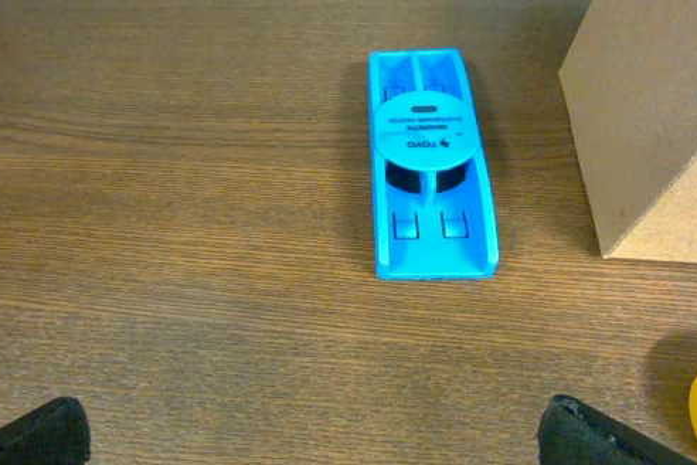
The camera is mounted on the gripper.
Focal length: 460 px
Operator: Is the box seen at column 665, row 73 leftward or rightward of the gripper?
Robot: right
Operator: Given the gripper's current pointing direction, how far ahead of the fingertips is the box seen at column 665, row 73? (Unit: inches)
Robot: 4.5
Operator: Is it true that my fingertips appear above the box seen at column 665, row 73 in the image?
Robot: no
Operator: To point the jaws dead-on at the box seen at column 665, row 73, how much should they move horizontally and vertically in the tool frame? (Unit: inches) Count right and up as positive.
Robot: (5.1, 2.3)
